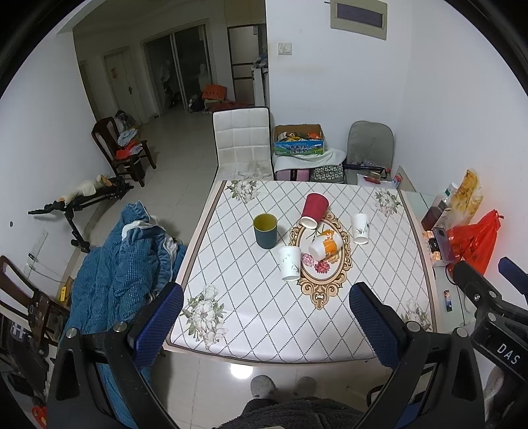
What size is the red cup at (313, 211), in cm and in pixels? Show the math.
True size ≈ 13.0 cm
Opposite edges: (309, 228), (319, 193)
Size in the image = √((319 - 309)² + (228 - 193)²) = 36 px
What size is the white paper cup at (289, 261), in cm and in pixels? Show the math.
True size ≈ 10.1 cm
Opposite edges: (289, 246), (289, 280)
Size in the image = 280 - 246 = 34 px
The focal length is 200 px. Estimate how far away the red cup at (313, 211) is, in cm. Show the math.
Distance = focal length × true size / size in the image = 200 × 13.0 / 36 = 72.2 cm
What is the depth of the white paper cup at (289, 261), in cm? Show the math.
Distance = focal length × true size / size in the image = 200 × 10.1 / 34 = 59.4 cm
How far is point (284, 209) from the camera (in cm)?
77.4
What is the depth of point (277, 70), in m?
1.06
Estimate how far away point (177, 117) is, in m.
3.63
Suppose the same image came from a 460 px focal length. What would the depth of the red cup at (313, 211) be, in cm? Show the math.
Distance = focal length × true size / size in the image = 460 × 13.0 / 36 = 166.1 cm
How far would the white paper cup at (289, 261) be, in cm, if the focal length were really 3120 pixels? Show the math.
Distance = focal length × true size / size in the image = 3120 × 10.1 / 34 = 926.8 cm
